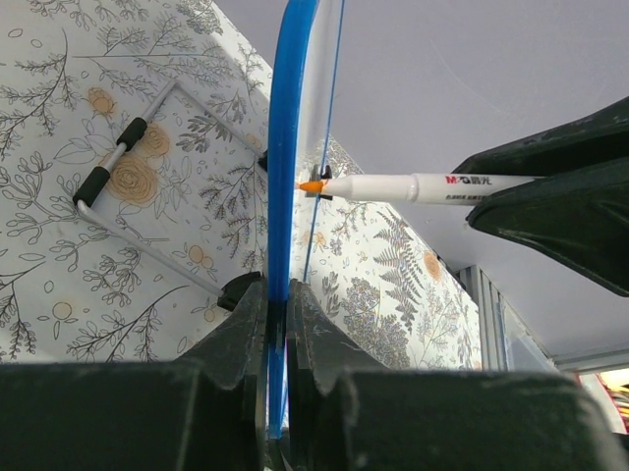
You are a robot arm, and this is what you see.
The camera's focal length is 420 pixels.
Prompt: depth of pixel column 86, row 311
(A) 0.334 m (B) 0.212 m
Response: (B)

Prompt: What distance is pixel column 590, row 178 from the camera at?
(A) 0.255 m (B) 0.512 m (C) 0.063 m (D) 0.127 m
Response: (D)

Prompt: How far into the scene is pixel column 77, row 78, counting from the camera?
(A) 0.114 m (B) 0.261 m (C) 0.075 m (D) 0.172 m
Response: (B)

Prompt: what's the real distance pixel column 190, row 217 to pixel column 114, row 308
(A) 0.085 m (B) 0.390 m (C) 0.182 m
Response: (A)

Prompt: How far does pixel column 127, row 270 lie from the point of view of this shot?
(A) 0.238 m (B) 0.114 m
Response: (A)

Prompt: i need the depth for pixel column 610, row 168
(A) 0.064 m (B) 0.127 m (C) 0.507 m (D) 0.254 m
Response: (B)

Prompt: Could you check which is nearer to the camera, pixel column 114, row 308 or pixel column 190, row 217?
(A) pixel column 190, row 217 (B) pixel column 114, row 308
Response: (B)

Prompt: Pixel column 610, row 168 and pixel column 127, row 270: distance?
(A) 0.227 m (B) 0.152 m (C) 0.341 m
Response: (A)

